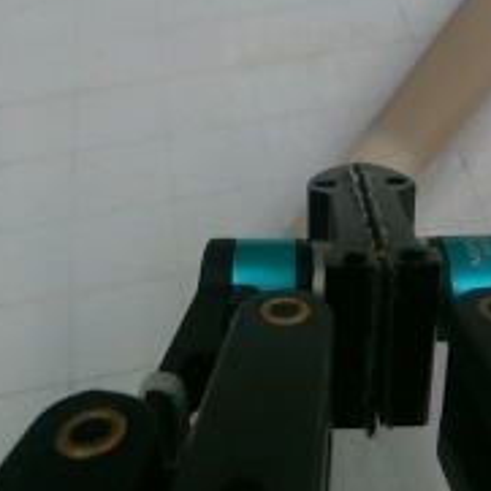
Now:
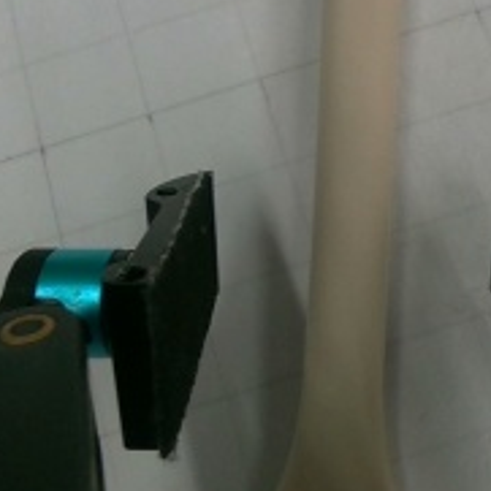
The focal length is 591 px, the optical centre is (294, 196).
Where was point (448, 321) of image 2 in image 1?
out of view
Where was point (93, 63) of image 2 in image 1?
[30, 320]
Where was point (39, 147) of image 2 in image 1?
out of view
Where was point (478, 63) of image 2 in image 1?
hidden
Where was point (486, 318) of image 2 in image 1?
out of view
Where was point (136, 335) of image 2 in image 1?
on the gripper
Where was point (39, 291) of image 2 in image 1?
on the gripper
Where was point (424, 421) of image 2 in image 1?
out of view
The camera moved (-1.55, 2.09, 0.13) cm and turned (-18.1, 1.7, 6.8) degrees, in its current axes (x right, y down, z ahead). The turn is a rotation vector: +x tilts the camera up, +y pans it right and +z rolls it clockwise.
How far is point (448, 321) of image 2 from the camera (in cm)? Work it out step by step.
Same point in image 1: out of view, so can't triangulate
Depth ≈ 10.5 cm
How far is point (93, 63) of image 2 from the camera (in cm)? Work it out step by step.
Same point in image 1: (30, 320)
Lens distortion: small
Without the rotation = (30, 320) rotated by (18.1, -1.7, -6.8) degrees = (21, 163)
Disparity in y = 163 − 63 = 100 px
Pixels from centre = 163 − 196 = -33 px
Depth = (focal length × move down − pixels from centre × move ahead) / disparity = (591 × 2.09 − (-33) × 0.13) / 100 = (1235.19 − (-4.29)) / 100 = 1239.48 / 100 = 12.4 cm
